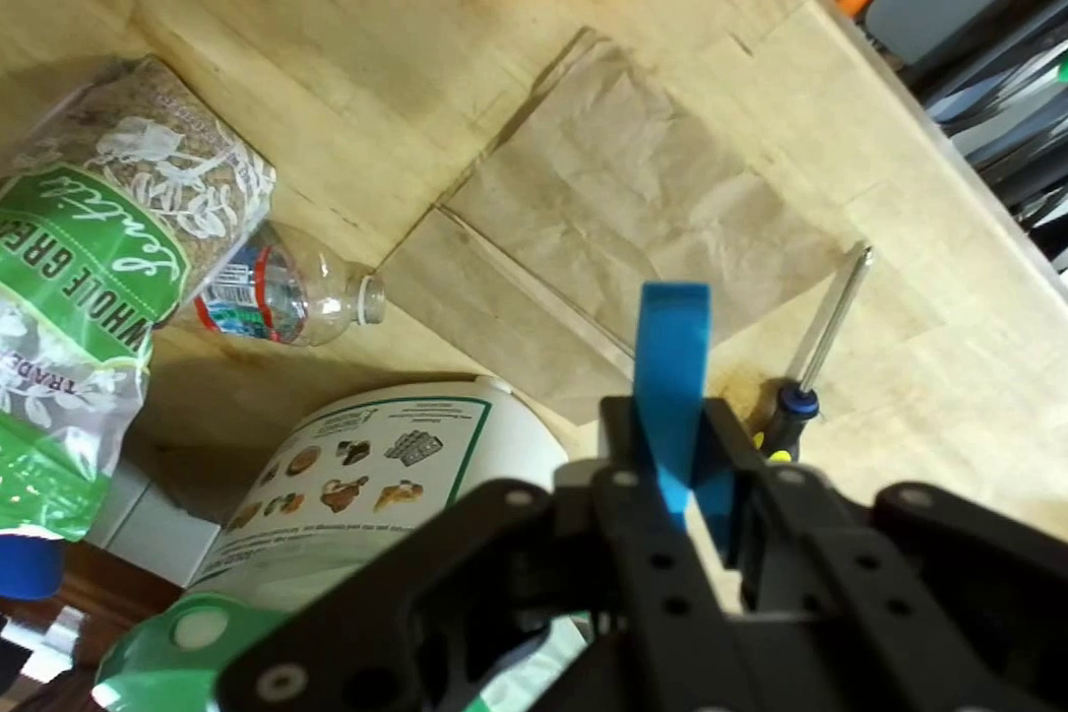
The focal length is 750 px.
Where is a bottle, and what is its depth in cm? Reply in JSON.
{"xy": [297, 296], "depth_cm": 38.4}
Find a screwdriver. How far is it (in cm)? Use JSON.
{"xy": [820, 357], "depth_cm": 39.3}
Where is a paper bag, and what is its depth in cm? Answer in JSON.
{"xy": [652, 204], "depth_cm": 35.0}
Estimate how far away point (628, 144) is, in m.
0.330
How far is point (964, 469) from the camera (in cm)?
44.0
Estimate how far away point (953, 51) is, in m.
0.431
